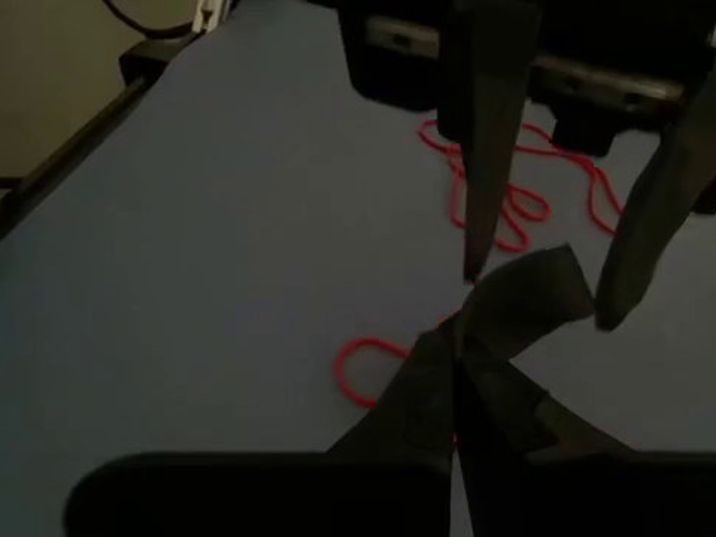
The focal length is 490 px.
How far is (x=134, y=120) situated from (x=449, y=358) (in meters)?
0.308

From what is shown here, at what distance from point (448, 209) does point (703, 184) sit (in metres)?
0.196

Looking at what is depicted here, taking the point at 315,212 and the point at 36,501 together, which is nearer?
the point at 36,501

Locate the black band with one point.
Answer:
[481,331]

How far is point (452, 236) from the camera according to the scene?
294 mm

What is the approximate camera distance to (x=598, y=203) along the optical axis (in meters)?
0.336

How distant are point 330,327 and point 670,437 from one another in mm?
177

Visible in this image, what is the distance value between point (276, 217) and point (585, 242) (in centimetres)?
19.8

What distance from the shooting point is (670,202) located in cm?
11.7

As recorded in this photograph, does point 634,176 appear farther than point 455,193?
Yes

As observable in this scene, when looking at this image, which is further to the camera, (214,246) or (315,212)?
(315,212)

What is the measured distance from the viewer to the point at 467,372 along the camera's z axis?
0.269ft

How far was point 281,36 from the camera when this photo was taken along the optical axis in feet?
1.387

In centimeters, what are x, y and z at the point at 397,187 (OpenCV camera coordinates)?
(2.7, -5.3, 31.8)

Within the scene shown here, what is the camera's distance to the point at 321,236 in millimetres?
281

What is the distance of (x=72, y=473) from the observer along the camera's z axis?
0.621ft

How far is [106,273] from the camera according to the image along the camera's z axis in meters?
0.249

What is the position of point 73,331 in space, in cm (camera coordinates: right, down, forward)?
(-12.5, 2.8, 22.7)
